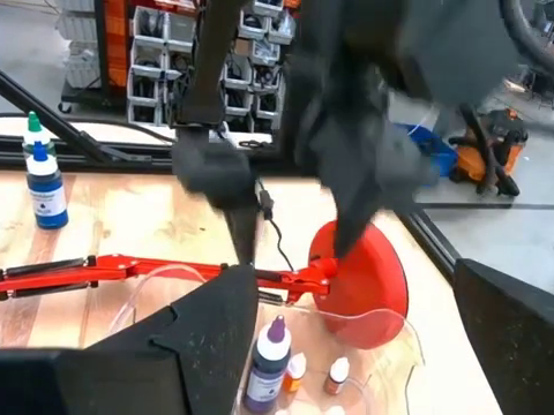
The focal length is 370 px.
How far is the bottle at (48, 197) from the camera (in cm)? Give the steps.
True size ≈ 11.7 cm
Edges: (35, 142), (56, 229)
Apparent size = √((56 - 35)² + (229 - 142)²) = 89 px
Distance = focal length · true size / apparent size = 370 · 11.7 / 89 = 48.6 cm
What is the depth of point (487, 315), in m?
0.09
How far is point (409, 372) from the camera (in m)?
0.43
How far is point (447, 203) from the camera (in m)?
2.80
